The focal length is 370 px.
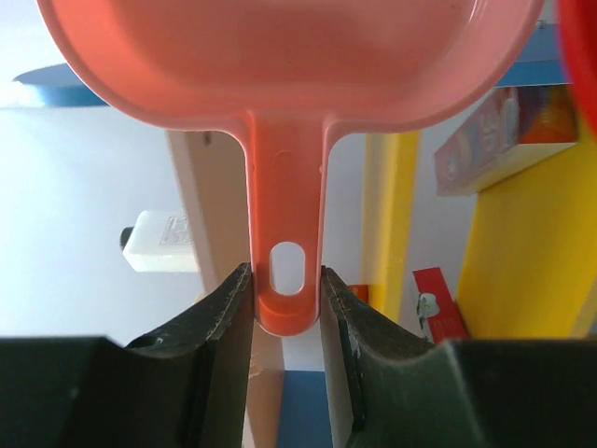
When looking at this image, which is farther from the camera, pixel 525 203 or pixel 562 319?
pixel 525 203

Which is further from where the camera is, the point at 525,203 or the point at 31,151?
the point at 31,151

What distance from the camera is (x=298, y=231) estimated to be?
0.129 metres

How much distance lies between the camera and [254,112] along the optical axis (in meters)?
0.117

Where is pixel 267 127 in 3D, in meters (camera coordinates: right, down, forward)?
(-0.008, -0.032, 0.118)

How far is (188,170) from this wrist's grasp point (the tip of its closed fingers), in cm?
10.6

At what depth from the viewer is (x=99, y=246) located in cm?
73.9

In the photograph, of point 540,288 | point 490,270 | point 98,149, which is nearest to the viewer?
point 540,288

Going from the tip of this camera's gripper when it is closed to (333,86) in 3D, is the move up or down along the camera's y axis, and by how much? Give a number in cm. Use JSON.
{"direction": "up", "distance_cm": 6.7}

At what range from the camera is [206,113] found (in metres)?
0.118

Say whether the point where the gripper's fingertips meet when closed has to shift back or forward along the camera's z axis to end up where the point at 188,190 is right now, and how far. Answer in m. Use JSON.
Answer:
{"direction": "forward", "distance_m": 0.077}

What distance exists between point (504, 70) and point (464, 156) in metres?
0.272

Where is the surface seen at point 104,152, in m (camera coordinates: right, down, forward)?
(-0.337, -0.134, 0.653)

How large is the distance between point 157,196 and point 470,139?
1.743 ft

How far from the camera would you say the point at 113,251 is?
0.737 meters

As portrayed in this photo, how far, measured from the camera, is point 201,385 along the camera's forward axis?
5.7 centimetres

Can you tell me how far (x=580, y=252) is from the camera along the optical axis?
0.801 feet

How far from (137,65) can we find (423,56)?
9.8 centimetres

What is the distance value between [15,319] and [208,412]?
1.052 meters

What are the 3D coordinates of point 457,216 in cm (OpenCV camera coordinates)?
(29.1, -2.0, 63.8)

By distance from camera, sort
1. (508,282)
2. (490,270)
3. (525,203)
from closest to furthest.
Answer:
1. (525,203)
2. (508,282)
3. (490,270)

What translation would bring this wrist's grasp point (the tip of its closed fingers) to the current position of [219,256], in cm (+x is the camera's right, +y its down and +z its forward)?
(-5.0, 0.3, 11.2)

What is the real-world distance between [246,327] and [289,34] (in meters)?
0.097

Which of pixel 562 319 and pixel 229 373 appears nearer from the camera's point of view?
pixel 229 373

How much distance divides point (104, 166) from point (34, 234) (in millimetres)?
249

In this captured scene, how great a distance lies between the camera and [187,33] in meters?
0.123

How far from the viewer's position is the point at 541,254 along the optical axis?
0.290 m
